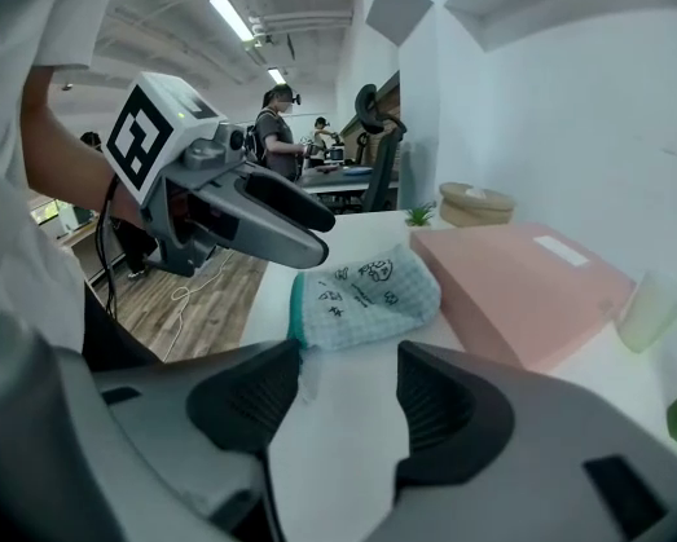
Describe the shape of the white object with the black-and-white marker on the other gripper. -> Like a cube
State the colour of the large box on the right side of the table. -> The large box is pink.
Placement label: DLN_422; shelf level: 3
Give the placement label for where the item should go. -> The placement label is DLN_422.
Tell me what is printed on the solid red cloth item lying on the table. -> The cloth item isn't solid red; it is pale with a light checked pattern, and it has black drawings printed on it.
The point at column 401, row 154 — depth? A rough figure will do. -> 84 cm
